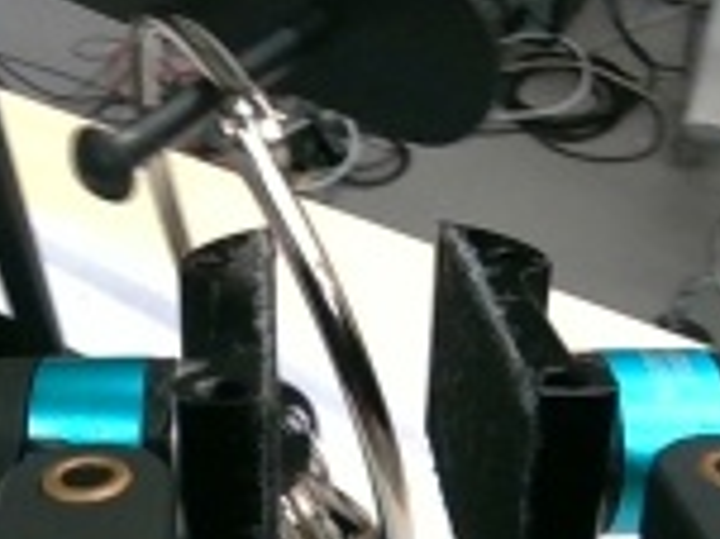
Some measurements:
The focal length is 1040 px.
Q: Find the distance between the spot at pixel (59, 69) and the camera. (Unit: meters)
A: 1.76 metres
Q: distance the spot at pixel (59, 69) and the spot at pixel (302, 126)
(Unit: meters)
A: 0.53 metres
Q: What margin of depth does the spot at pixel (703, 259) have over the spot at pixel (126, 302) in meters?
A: 1.02 metres
